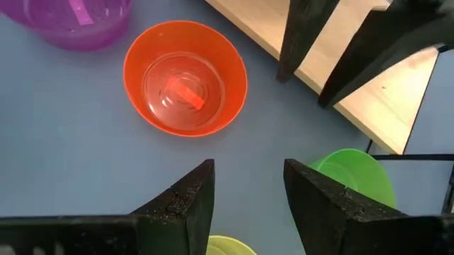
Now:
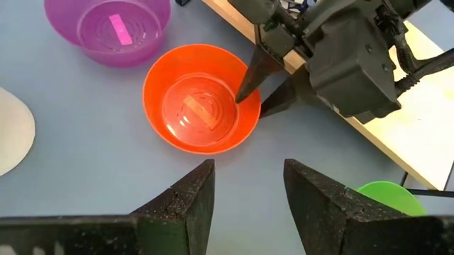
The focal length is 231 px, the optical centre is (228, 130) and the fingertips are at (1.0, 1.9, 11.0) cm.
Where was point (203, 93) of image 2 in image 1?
[187, 74]
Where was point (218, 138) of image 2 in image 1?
[205, 119]
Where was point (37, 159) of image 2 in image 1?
out of view
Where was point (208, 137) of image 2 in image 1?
[194, 119]
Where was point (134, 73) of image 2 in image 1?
[101, 56]
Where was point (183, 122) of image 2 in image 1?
[167, 105]
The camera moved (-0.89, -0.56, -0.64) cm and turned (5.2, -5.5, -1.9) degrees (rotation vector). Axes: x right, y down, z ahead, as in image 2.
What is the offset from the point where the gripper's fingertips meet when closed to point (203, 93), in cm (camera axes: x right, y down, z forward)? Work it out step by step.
Same point in image 1: (187, 74)
Lens distortion: small
Corrected for the turn = (187, 74) rotated by (-5.2, 5.5, 1.9) degrees = (212, 95)
Disparity in x = 212 − 203 = 9 px, too small to triangulate
Depth ≈ 26.5 cm
Right of the camera = (x − centre x) × depth / focal length = (203 − 228) × 26.5 / 231 = -2.9 cm
Down from the camera = (y − centre y) × depth / focal length = (93 − 130) × 26.5 / 231 = -4.2 cm
Offset = (right, down, depth) − fingertips = (-2.9, -4.2, 26.5) − (1.0, 1.9, 11.0) = (-3.9, -6.1, 15.5) cm
Is that point where the fingertips would close? no
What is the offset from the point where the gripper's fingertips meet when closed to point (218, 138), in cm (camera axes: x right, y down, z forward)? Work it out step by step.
Same point in image 1: (205, 119)
Lens distortion: small
Corrected for the turn = (205, 119) rotated by (-5.2, 5.5, 1.9) degrees = (227, 140)
Disparity in x = 227 − 218 = 9 px, too small to triangulate
Depth ≈ 25.8 cm
Right of the camera = (x − centre x) × depth / focal length = (218 − 228) × 25.8 / 231 = -1.1 cm
Down from the camera = (y − centre y) × depth / focal length = (138 − 130) × 25.8 / 231 = 0.9 cm
Offset = (right, down, depth) − fingertips = (-1.1, 0.9, 25.8) − (1.0, 1.9, 11.0) = (-2.1, -1.0, 14.8) cm
Is that point where the fingertips would close? no
